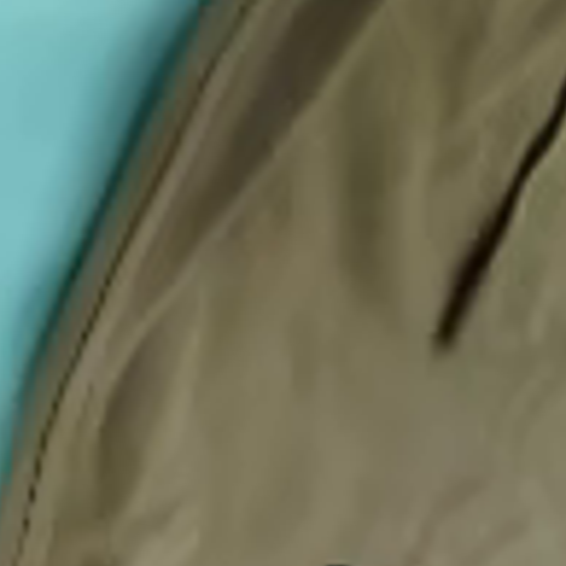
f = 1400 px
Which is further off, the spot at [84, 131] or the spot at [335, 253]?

The spot at [335, 253]

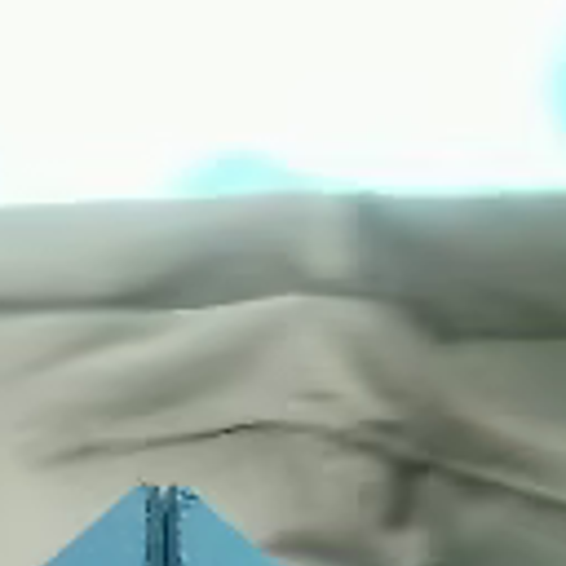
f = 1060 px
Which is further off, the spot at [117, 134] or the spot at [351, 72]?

The spot at [351, 72]

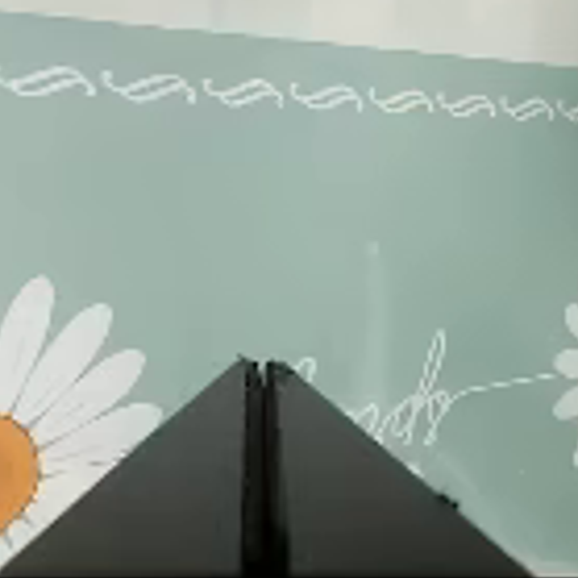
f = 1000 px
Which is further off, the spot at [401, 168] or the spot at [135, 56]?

The spot at [401, 168]

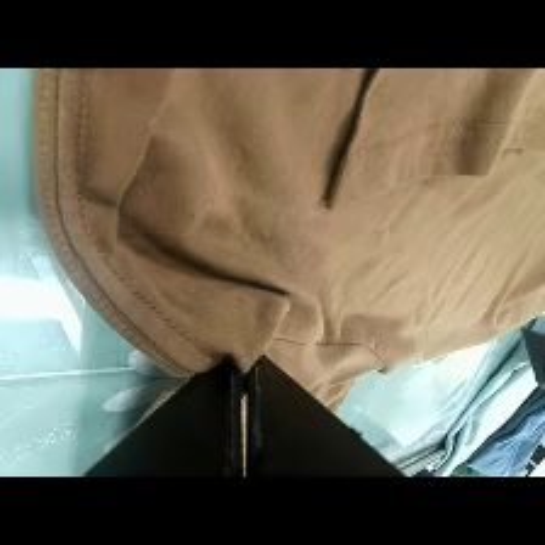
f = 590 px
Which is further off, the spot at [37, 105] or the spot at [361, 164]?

The spot at [361, 164]

